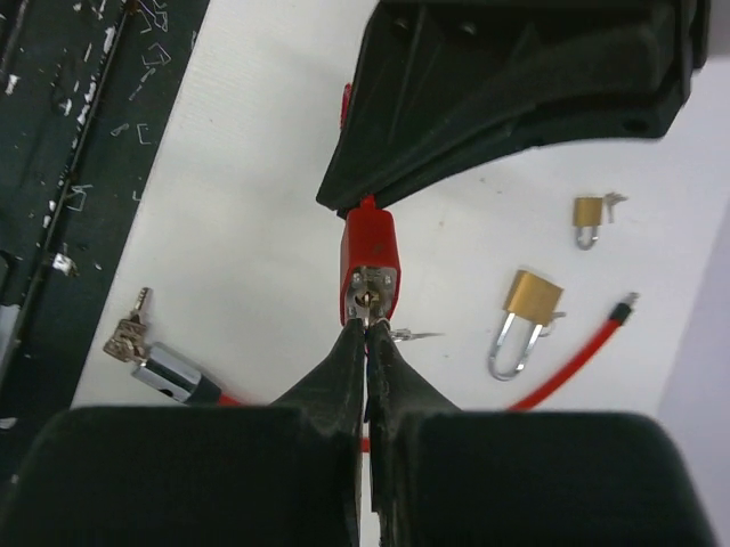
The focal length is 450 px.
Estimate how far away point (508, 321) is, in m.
0.462
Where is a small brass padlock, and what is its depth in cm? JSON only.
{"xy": [533, 296], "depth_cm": 45.6}
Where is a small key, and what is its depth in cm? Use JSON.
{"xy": [126, 347], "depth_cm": 29.1}
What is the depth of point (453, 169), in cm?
16.9
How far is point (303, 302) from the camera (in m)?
0.360
